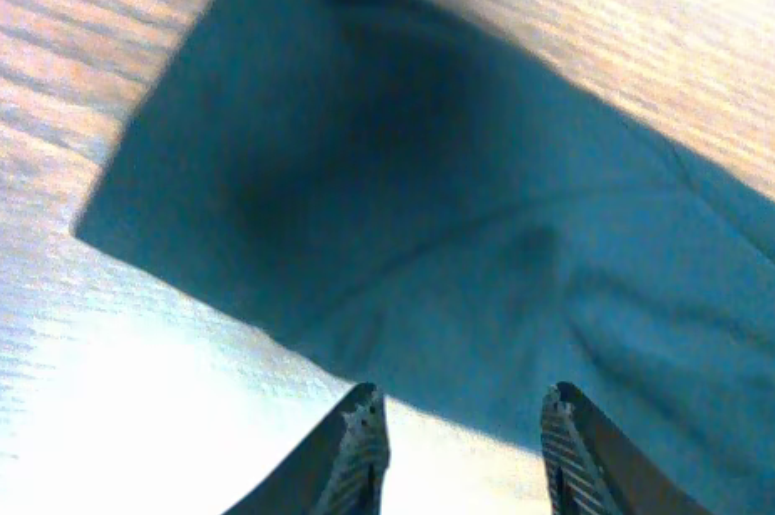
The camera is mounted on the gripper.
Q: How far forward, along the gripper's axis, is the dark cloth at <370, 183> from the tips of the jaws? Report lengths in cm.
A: 11.0 centimetres more.
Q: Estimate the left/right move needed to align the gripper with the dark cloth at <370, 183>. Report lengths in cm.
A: From here, 3.4 centimetres left.
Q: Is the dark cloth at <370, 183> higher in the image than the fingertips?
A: Yes.
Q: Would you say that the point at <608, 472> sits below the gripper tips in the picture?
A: Yes.
